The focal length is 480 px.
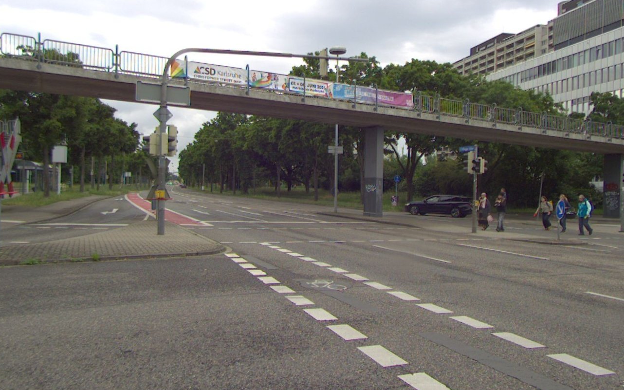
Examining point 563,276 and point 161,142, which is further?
point 161,142

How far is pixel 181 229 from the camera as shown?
12528mm

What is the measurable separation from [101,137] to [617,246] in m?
52.8

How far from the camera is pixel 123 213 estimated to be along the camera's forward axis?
1788 cm

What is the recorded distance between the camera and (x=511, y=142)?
38171 millimetres

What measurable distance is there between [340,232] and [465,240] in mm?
3391

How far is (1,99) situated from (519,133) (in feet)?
118

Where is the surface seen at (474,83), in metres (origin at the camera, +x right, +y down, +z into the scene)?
(13.12, -8.65, 39.64)

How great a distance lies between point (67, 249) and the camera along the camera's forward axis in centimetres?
849

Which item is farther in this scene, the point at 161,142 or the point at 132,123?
the point at 132,123

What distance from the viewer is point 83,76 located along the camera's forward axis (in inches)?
759

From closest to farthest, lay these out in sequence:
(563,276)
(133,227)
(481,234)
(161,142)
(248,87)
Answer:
(563,276) → (133,227) → (161,142) → (481,234) → (248,87)

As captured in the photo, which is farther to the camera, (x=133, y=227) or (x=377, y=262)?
(x=133, y=227)

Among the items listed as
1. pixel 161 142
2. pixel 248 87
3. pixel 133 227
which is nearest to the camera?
pixel 133 227

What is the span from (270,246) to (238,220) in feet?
23.4

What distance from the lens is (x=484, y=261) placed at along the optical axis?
940 cm

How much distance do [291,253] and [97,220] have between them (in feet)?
27.9

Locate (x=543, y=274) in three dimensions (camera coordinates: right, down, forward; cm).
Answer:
(382, 126, 823)

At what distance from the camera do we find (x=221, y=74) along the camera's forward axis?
21.0 meters

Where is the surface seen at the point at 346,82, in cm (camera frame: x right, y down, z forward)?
(169, -544, 2410)

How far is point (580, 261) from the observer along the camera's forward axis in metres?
10.2

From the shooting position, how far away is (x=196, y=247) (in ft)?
30.6

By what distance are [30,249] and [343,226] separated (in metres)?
10.4
